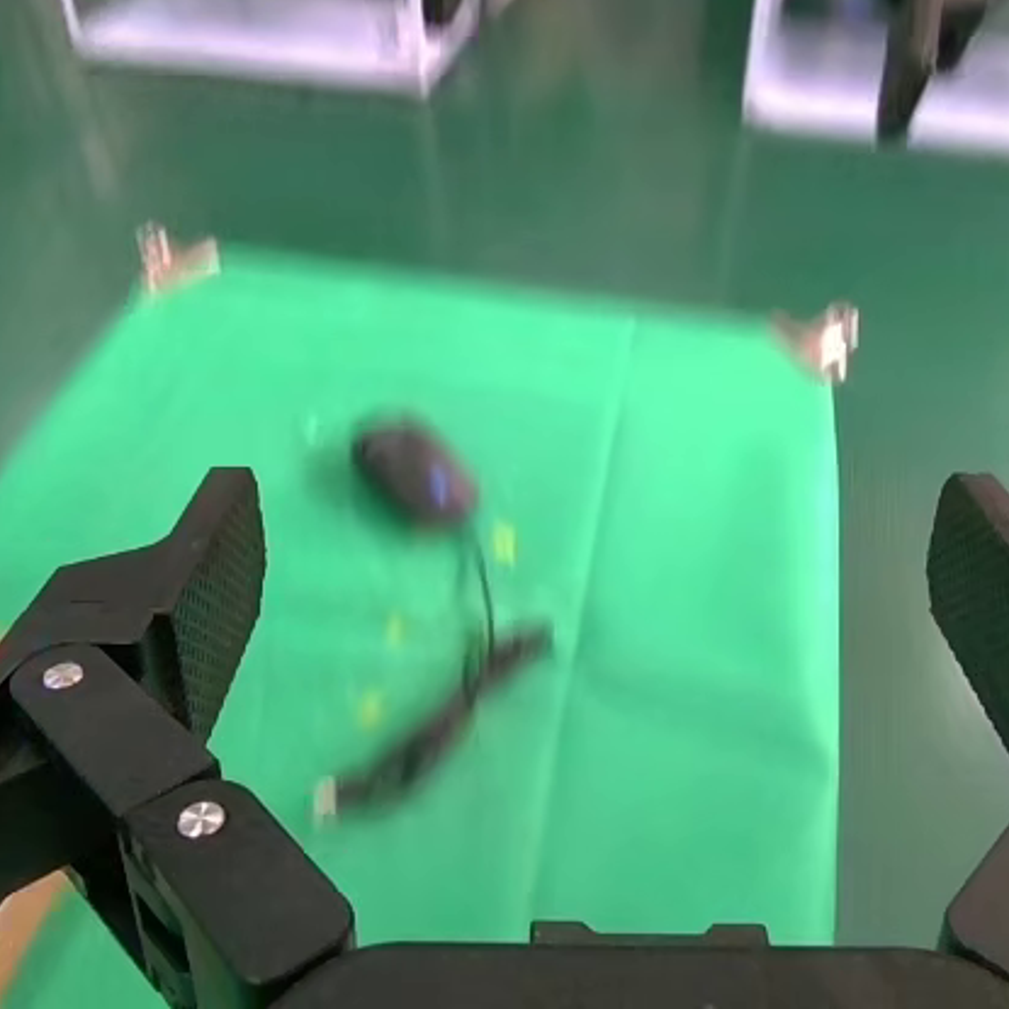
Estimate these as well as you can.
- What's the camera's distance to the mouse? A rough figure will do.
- 679 millimetres
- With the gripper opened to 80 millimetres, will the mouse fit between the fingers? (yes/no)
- yes
